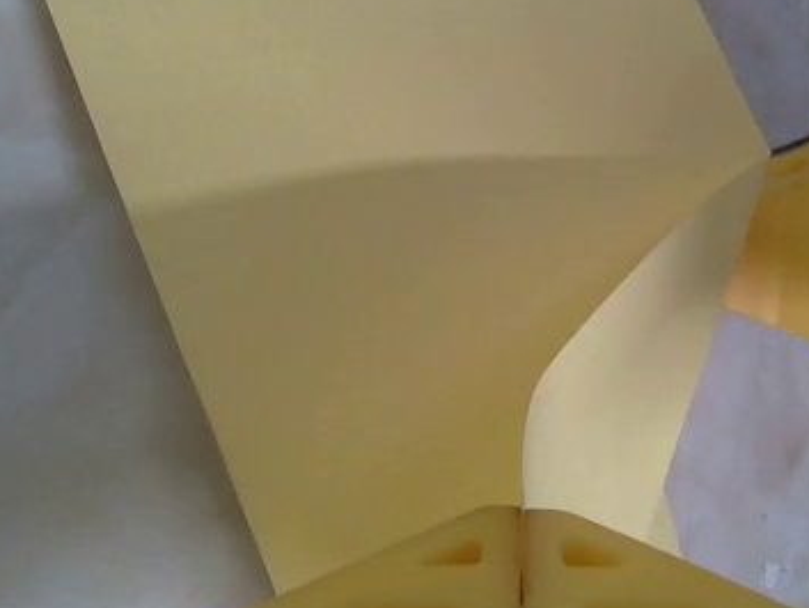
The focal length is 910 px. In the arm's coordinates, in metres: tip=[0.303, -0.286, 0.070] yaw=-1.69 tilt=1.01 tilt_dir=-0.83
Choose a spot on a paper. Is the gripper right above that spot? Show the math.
Paper: pixel (349, 83)
Spot straight below the gripper: (252, 526)
Offset right in the image ≈ 0.011 m
Offset up in the image ≈ 0.072 m
Image right, in the arm's axes = (cos(yaw), sin(yaw)) = (cos(-1.69), sin(-1.69)) = (-0.119, -0.993)
Image up, in the arm's axes = (-sin(yaw), cos(yaw)) = (0.993, -0.119)
Move = offset right × image right + offset up × image up = 0.011 × (-0.119, -0.993) + 0.072 × (0.993, -0.119) = (0.070, -0.019) m
Goal = tip + move = (0.303, -0.286) + (0.070, -0.019) = (0.373, -0.305) m
Distance to move = √(0.070² + (-0.019)²) = 0.073 m
Lined up (within 0.02 m)? 0.073 ≥ 0.02, so no
